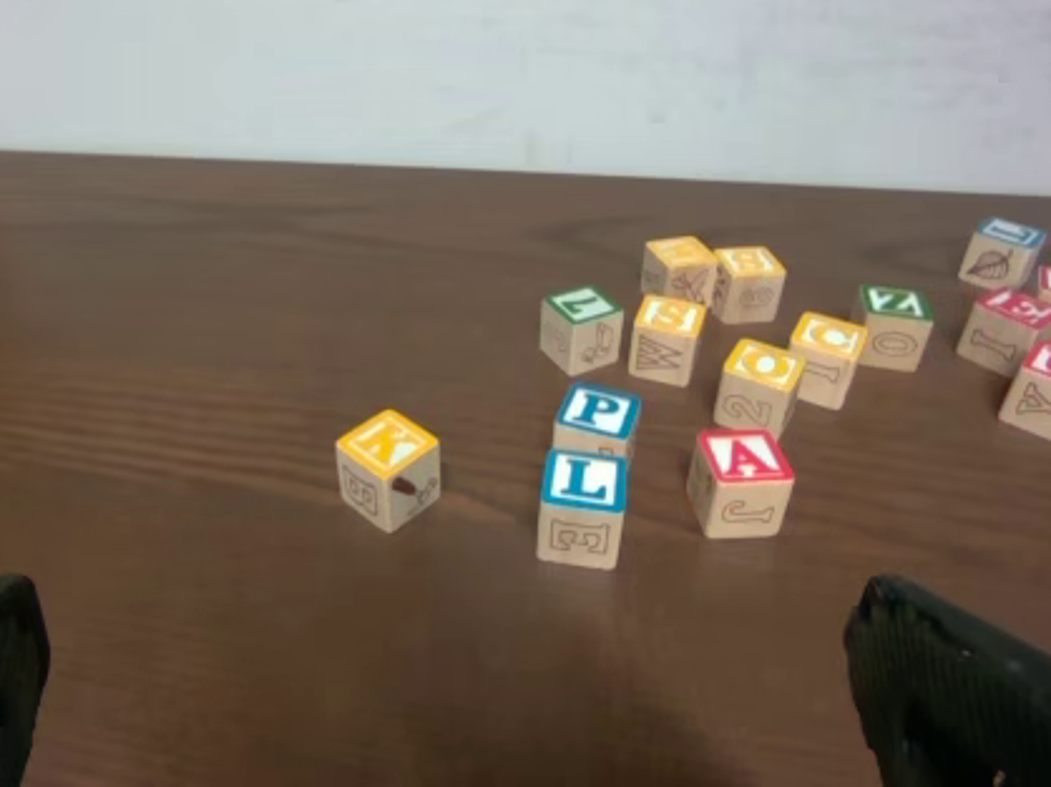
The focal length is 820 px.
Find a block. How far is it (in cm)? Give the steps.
Pixel: (388, 451)
Edge pixels: (344, 501), (434, 436)
Apparent span = √((434 − 344)² + (501 − 436)²) = 111 px
True span ≈ 4.5 cm
Depth = focal length × true span ÷ apparent span = 820 × 4.5 ÷ 111 = 33.2 cm
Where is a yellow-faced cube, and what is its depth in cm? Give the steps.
Pixel: (755, 398)
Edge pixels: (723, 380), (796, 398)
Apparent span = √((796 − 723)² + (398 − 380)²) = 75 px
True span ≈ 3.0 cm
Depth = focal length × true span ÷ apparent span = 820 × 3.0 ÷ 75 = 32.8 cm
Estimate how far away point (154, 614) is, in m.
0.289
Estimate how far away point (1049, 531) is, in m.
0.312
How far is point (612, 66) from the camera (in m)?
0.566
